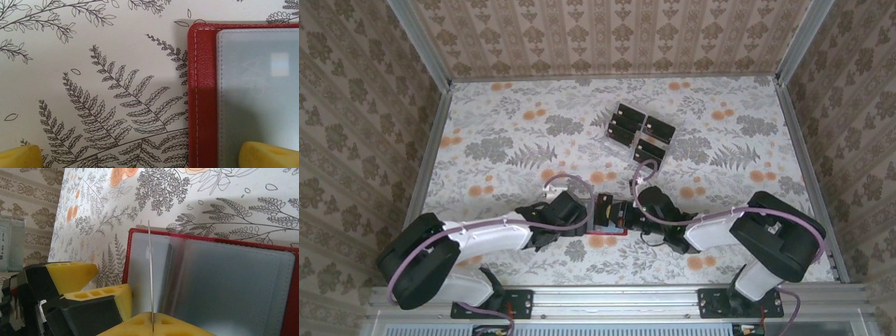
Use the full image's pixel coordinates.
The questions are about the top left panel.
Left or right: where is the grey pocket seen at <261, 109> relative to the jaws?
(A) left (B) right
(B) right
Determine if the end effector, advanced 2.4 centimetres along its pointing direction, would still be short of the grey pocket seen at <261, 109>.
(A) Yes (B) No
(B) No
